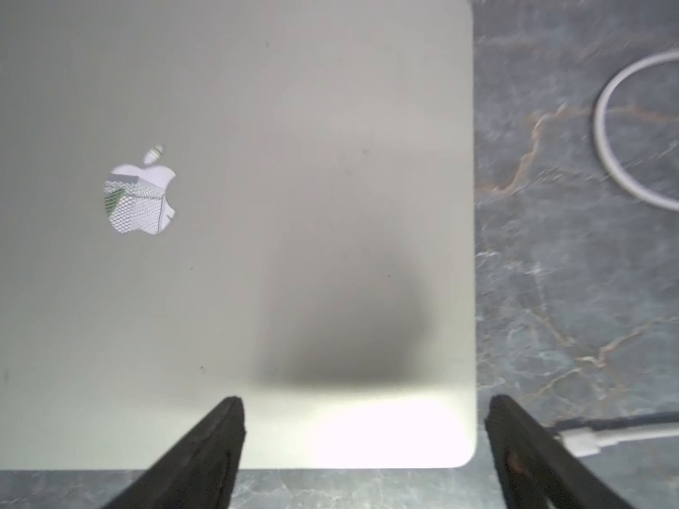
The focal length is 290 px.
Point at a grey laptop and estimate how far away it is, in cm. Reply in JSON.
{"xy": [210, 179], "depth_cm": 13.1}
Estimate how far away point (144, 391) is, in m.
0.120
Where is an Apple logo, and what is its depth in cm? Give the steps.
Pixel: (137, 207)
Edges: (103, 189), (165, 189)
Size in pixels = 165 − 103 = 62 px
Physical size ≈ 2.7 cm
Depth = focal length × physical size ÷ size in pixels = 290 × 2.7 ÷ 62 = 12.6 cm
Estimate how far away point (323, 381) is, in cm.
12.8
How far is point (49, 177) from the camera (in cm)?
12.5
